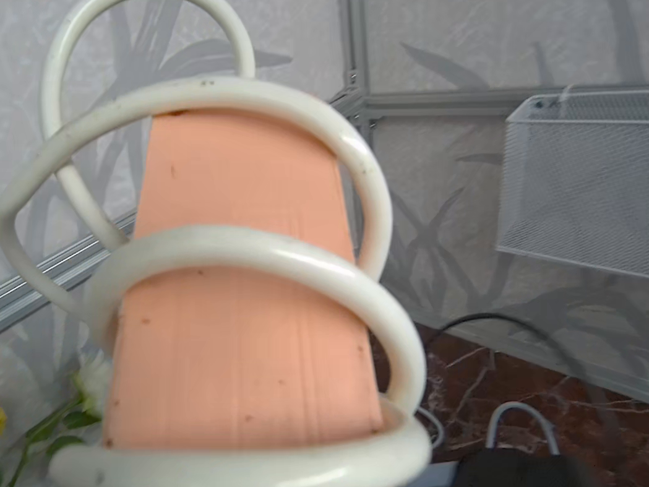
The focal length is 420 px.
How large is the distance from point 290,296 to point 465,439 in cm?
64.9

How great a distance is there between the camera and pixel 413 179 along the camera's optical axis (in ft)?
2.739

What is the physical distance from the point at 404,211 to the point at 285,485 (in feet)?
2.752

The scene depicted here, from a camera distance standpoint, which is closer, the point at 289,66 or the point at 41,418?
the point at 41,418

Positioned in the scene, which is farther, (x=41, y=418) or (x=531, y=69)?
(x=531, y=69)

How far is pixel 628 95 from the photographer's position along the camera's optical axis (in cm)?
59.0

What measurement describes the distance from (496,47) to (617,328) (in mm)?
451

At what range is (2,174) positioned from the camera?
1.172ft

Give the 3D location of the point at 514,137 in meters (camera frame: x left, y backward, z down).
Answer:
(-0.244, -0.624, -0.129)

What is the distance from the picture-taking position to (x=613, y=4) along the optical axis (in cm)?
58.7

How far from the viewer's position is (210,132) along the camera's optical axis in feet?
0.292

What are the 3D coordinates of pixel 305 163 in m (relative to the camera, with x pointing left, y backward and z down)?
(0.005, -0.090, -0.016)

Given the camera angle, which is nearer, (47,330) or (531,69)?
(47,330)

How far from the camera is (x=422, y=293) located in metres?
0.940

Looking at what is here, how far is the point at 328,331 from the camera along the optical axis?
0.232ft

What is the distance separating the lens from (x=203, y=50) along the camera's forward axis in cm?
52.8

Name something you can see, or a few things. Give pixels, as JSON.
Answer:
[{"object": "white cord", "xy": [237, 484]}]

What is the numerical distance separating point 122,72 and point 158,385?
1.568 feet
